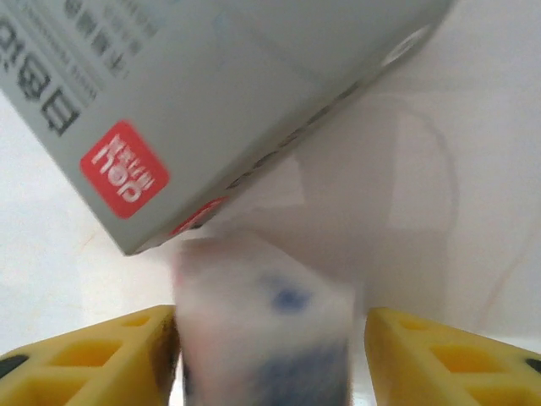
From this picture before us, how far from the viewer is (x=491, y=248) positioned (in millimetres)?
89

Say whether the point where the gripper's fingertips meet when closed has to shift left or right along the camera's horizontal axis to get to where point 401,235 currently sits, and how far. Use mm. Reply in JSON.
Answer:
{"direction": "right", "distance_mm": 36}

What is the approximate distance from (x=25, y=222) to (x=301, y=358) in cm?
11.0

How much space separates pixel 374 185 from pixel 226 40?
0.180ft

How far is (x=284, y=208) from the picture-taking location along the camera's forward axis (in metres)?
0.099

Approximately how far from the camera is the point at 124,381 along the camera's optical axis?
2.42 inches

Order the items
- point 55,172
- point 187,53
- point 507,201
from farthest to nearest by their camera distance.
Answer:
point 55,172 → point 507,201 → point 187,53

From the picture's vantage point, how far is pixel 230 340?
6.7 cm

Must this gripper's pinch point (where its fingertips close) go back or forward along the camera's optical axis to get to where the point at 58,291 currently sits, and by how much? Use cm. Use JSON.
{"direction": "forward", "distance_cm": 2.7}

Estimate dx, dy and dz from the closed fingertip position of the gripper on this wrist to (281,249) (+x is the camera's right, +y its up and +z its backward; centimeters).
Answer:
(0.2, 2.0, -0.7)

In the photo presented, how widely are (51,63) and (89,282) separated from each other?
0.254 ft

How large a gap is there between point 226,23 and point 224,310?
0.057m

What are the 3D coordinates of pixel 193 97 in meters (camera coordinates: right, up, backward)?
(-0.014, 0.020, -0.064)

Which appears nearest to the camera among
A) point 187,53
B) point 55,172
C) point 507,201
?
point 187,53

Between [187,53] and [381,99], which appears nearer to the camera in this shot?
[187,53]

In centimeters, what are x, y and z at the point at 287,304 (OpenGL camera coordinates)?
(0.4, -2.2, -7.0)

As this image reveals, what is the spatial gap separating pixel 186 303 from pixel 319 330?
0.099ft

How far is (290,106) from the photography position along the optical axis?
6.1cm

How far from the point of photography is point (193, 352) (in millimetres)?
71

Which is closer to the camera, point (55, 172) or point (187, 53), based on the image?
point (187, 53)

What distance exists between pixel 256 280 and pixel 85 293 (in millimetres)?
76

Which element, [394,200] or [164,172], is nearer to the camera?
[164,172]

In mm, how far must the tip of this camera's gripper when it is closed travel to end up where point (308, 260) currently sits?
21

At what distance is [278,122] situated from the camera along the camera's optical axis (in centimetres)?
6.2

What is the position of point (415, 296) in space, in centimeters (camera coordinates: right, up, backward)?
(4.3, -2.7, -9.5)

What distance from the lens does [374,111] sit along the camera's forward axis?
0.293ft

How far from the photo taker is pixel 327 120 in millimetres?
90
